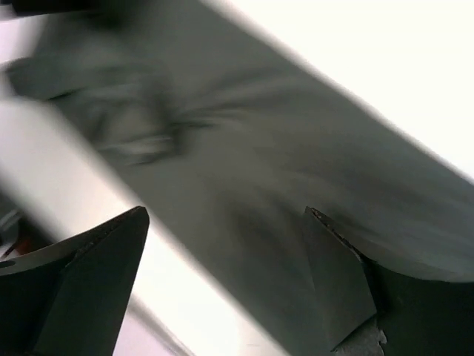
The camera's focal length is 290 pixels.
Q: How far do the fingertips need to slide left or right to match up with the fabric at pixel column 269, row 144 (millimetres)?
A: right: 30 millimeters
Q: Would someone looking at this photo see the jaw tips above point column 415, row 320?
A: yes
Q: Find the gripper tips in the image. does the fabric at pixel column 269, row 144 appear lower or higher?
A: higher
